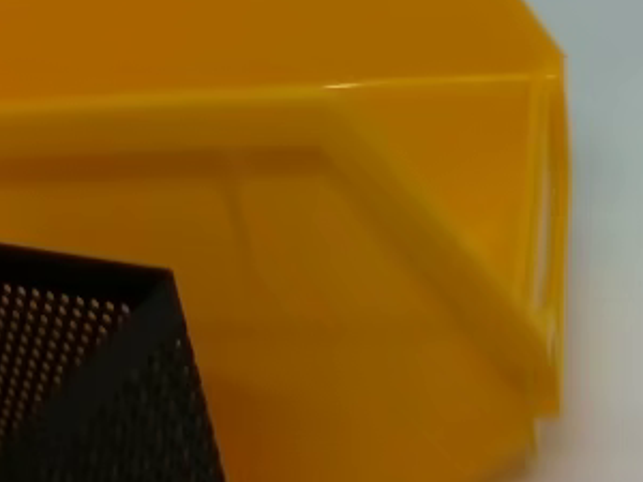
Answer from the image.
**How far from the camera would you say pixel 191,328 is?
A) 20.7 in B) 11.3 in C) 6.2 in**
B

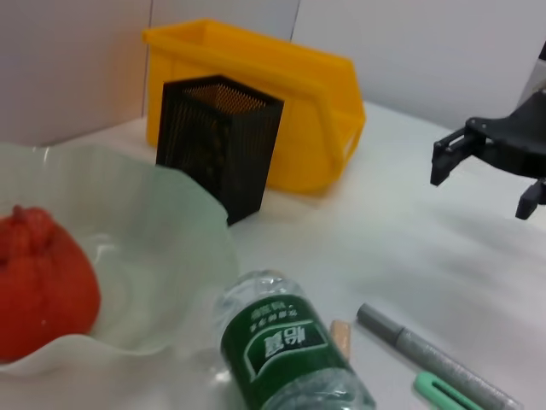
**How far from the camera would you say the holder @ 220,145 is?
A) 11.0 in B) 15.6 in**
B

